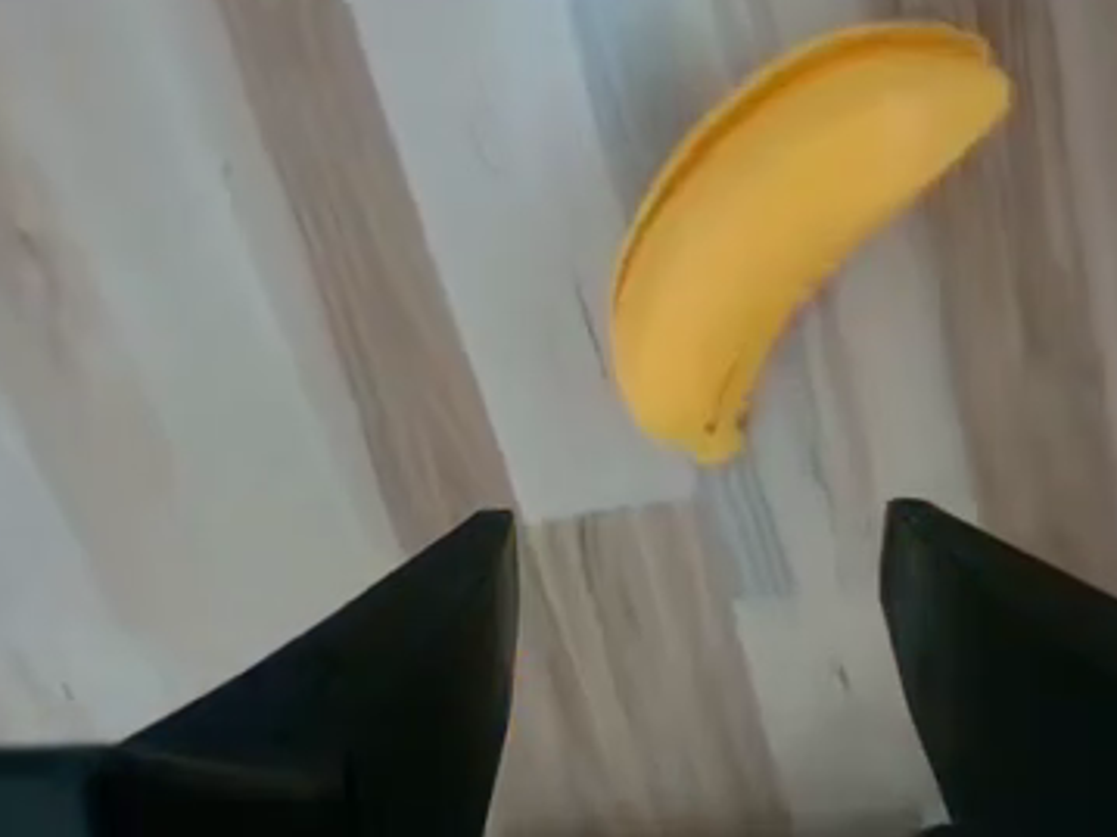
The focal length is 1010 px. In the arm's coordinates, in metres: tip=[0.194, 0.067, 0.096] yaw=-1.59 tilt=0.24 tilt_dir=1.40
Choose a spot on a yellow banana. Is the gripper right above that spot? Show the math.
Yellow banana: pixel (794, 225)
Where the gripper would land: (765, 338)
Error right in the image ≈ 0.005 m
Error up in the image ≈ 0.022 m
Image right, in the arm's axes = (cos(yaw), sin(yaw)) = (cos(-1.59), sin(-1.59)) = (-0.019, -1.000)
Image up, in the arm's axes = (-sin(yaw), cos(yaw)) = (1.000, -0.019)
Move = error right · image right + error up · image up = 0.005 · (-0.019, -1.000) + 0.022 · (1.000, -0.019) = (0.022, -0.005) m
Goal = tip + move = (0.194, 0.067) + (0.022, -0.005) = (0.216, 0.062) m
Distance to move = √(0.022² + (-0.005)²) = 0.023 m
Lined up (within 0.02 m)? 0.023 ≥ 0.02, so no
